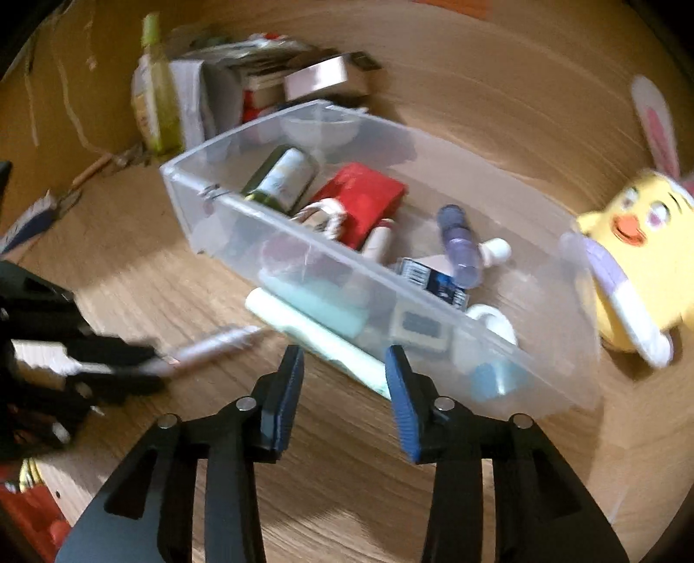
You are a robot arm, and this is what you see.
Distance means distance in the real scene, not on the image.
pixel (158,318) to pixel (484,118) straight line - 359 mm
pixel (419,259) to pixel (197,302) straight line - 159 mm
pixel (275,162) to pixel (456,262) straight line - 141 mm
pixel (484,118) vs pixel (456,262) closest - pixel (456,262)
depth reading for pixel (158,318) - 150 mm
